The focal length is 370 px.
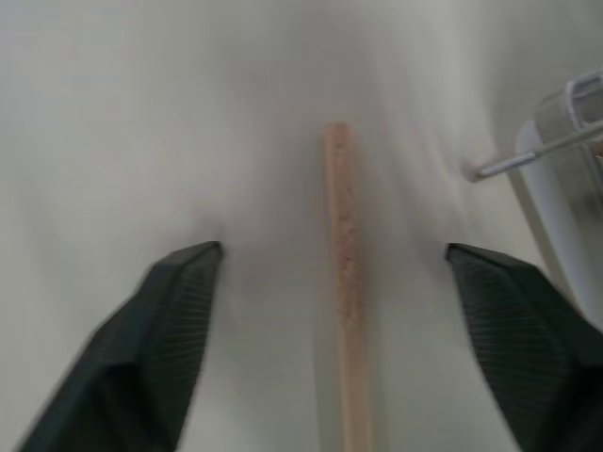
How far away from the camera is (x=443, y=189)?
11.0cm

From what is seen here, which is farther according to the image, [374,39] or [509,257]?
[374,39]

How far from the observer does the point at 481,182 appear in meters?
0.109

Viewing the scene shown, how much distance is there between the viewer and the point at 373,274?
10.5 cm

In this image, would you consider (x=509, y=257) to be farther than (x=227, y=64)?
No

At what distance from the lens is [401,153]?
11.1cm

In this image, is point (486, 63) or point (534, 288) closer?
point (534, 288)

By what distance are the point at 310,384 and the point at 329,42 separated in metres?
0.101

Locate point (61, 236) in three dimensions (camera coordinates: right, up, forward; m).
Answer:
(-0.065, -0.002, 0.101)

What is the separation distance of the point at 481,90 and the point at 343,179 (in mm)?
51

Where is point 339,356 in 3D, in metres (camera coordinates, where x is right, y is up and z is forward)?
(0.010, -0.035, 0.101)

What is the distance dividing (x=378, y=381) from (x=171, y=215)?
7.3cm

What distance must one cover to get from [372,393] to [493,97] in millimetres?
93

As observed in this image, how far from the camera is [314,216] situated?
4.15 inches

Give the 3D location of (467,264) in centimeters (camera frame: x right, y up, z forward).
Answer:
(4.0, -0.9, 8.8)

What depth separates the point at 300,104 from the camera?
0.364ft

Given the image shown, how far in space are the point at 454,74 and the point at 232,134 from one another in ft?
0.231

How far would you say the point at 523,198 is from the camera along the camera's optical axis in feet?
0.358

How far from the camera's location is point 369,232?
0.106 metres

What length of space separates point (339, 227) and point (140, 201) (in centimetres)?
5.6

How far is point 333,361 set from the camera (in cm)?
10.1
